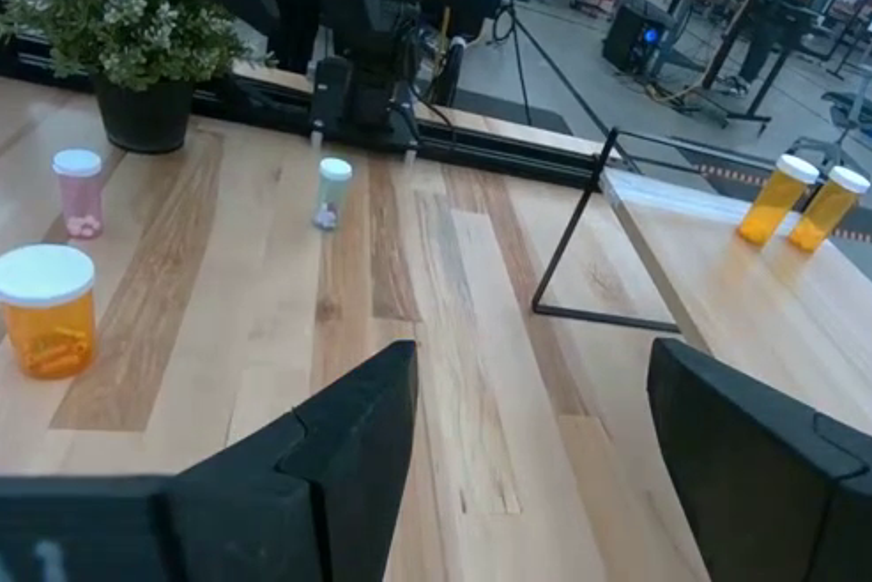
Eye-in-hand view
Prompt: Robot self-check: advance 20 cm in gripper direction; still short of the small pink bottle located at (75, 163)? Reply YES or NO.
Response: YES

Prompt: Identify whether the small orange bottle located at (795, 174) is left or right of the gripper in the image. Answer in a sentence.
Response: With the gripper as reference, the small orange bottle located at (795, 174) sits to the right.

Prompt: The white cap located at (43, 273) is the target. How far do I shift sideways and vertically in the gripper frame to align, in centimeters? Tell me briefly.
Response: Go 24.3 cm to the left and 5.2 cm down.

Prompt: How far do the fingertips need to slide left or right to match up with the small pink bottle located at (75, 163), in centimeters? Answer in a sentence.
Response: The lateral shift required before the jaws line up with the small pink bottle located at (75, 163) is 29.1 cm to the left.

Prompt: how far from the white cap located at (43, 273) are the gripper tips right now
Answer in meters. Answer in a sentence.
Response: The white cap located at (43, 273) lies roughly 0.307 m from the fingertips.

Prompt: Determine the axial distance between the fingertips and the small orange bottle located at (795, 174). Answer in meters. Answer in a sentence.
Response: Along the gripper's pointing direction, the small orange bottle located at (795, 174) lies ahead of the fingertips by 0.280 m.

